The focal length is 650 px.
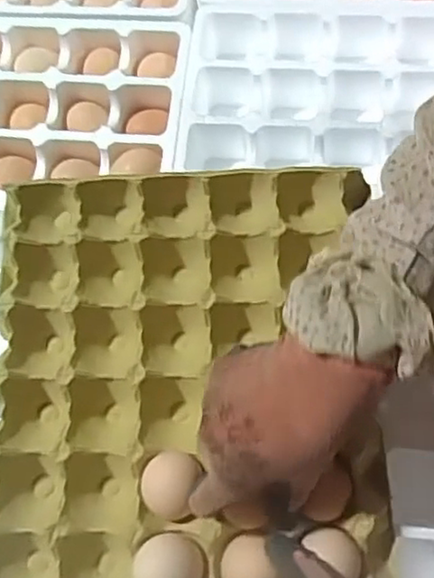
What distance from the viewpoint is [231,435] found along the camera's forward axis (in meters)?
0.359

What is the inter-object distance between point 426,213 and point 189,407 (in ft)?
0.788

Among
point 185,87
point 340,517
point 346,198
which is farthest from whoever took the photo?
point 185,87

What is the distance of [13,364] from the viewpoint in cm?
49.0

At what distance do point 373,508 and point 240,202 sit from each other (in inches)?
9.53

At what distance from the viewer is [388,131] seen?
52.9 cm

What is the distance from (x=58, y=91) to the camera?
60.4cm

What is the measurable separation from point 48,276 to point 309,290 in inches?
9.94

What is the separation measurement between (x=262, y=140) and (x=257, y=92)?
64mm

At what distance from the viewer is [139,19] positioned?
602 millimetres

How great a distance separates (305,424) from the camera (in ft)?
1.139

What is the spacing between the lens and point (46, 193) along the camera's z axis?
0.516 m

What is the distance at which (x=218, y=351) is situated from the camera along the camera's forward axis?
1.506 ft

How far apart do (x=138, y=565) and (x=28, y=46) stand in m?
0.480

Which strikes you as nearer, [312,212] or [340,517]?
[340,517]

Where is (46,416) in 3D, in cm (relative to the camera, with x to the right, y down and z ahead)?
(-12.5, 9.3, 49.7)

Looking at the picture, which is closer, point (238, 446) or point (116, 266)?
point (238, 446)

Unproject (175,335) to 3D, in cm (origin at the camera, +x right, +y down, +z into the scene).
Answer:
(-3.1, 3.5, 50.1)

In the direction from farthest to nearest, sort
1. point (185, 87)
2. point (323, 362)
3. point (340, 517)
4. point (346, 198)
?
point (185, 87)
point (346, 198)
point (340, 517)
point (323, 362)

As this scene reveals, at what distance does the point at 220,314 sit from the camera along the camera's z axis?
48.7 cm

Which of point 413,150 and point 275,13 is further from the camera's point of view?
point 275,13

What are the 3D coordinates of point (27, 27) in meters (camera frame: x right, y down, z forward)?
(-0.181, -0.251, 0.616)

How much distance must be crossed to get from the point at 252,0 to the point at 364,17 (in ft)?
0.351
